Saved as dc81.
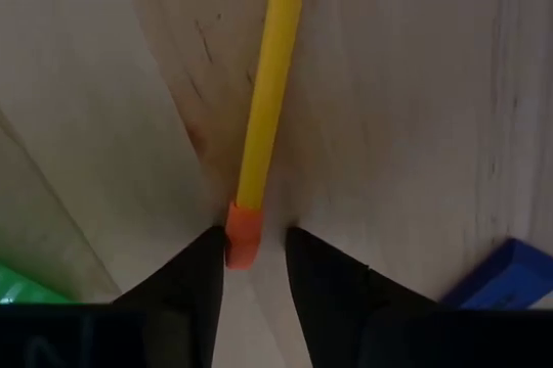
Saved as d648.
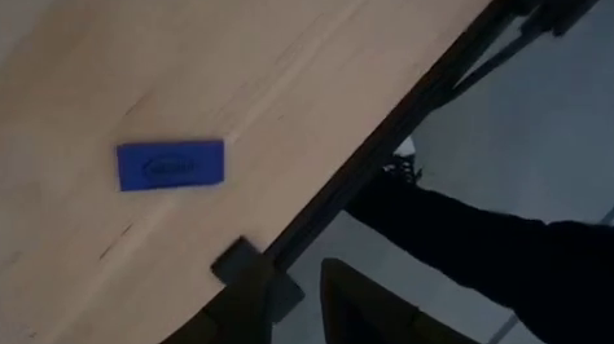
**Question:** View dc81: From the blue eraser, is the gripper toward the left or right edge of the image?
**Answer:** left

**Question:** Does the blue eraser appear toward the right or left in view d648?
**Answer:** left

